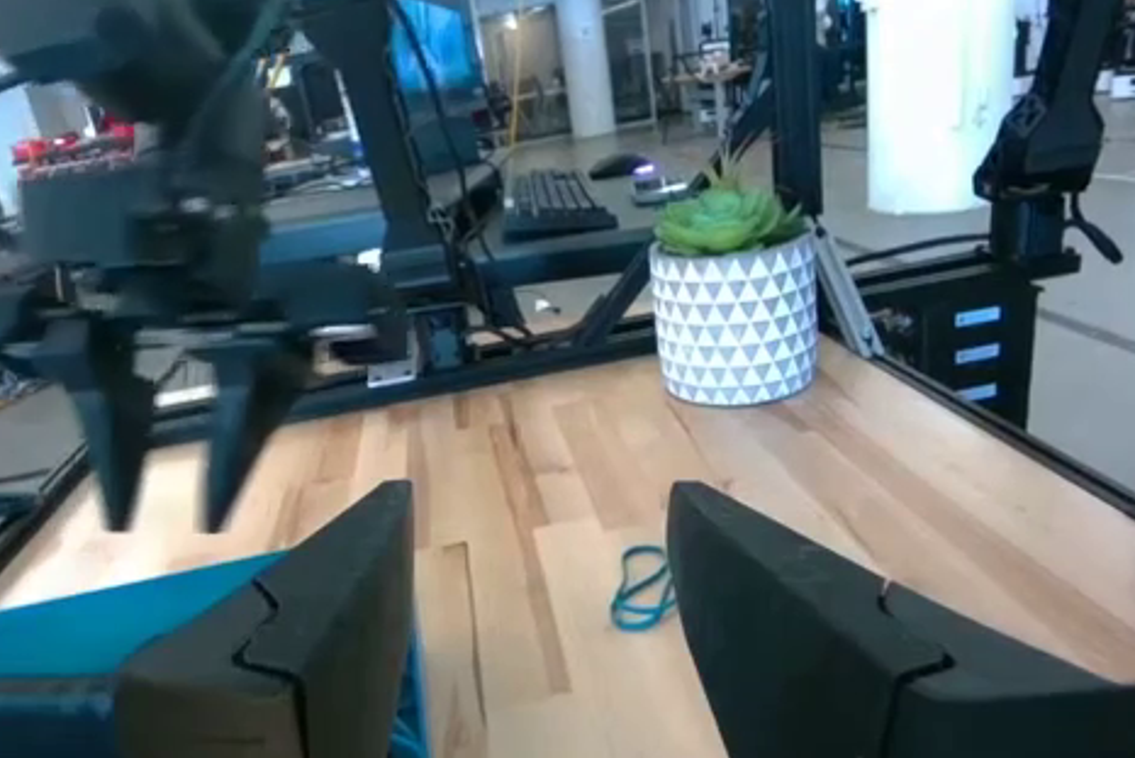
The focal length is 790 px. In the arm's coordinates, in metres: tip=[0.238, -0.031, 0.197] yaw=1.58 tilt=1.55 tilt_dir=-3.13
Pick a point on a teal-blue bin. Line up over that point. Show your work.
Teal-blue bin: pixel (66, 637)
Spot straight below the gripper: below the image
Gap right in the image ≈ -0.272 m
Gap up in the image ≈ 0.257 m
Image right, in the arm's axes = (cos(yaw), sin(yaw)) = (cos(1.58), sin(1.58)) = (-0.009, 1.000)
Image up, in the arm's axes = (-sin(yaw), cos(yaw)) = (-1.000, -0.009)
Move = gap right × image right + gap up × image up = -0.272 × (-0.009, 1.000) + 0.257 × (-1.000, -0.009) = (-0.255, -0.274) m
Goal = tip + move = (0.238, -0.031) + (-0.255, -0.274) = (-0.017, -0.305) m
Distance to move = √((-0.255)² + (-0.274)²) = 0.374 m
Lined up already (within 0.02 m)? 0.374 ≥ 0.02, so no
